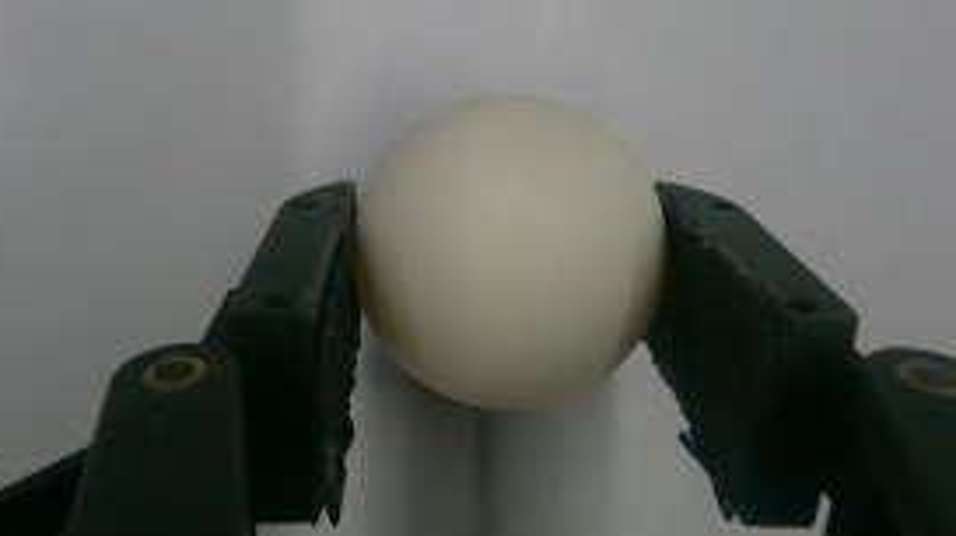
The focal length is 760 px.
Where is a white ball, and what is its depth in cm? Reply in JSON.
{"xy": [506, 222], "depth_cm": 7.5}
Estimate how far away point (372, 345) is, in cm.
12.4
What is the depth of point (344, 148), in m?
0.128
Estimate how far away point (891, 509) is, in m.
0.056
